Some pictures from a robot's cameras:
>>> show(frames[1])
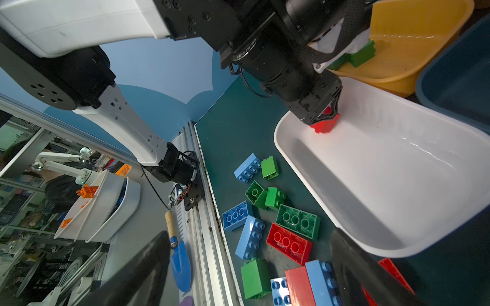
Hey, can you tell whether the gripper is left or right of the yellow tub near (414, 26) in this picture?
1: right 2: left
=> 2
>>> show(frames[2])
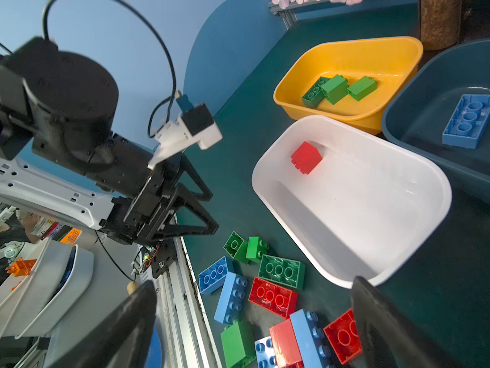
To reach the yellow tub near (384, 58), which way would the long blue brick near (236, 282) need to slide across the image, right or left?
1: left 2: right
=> 2
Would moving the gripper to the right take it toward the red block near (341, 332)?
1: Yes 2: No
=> 1
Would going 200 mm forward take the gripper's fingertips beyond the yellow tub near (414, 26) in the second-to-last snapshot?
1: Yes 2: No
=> 2
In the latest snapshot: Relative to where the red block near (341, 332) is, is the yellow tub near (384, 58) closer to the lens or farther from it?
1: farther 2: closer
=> 1
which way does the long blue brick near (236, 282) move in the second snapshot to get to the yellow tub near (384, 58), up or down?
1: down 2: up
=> 2
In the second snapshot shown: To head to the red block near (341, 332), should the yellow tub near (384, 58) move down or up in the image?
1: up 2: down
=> 2
